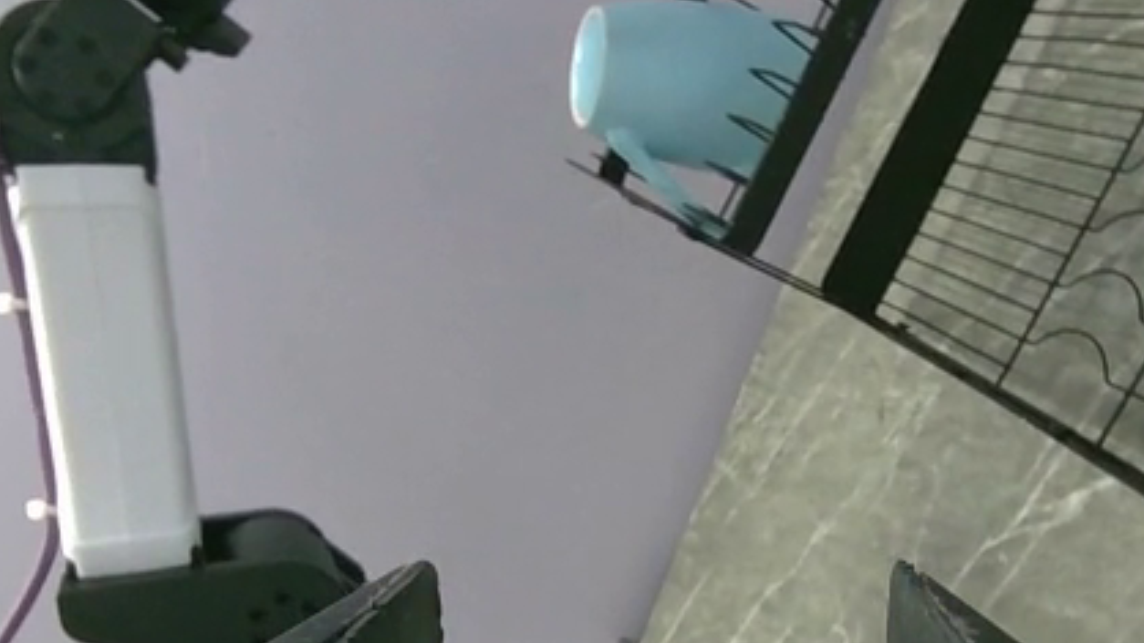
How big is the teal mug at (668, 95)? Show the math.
True span: about 8.5 cm
Endpoints: (632, 168), (714, 4)
Span in the image = sqrt((714 - 632)^2 + (168 - 4)^2) = 183 px
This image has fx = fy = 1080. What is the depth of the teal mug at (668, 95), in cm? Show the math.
Depth = focal length * true span / span in the image = 1080 * 8.5 / 183 = 50.2 cm
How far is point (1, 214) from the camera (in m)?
0.454
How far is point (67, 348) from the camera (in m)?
0.456
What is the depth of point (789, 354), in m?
0.879
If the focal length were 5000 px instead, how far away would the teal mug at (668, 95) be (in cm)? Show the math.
Depth = focal length * true span / span in the image = 5000 * 8.5 / 183 = 232.2 cm
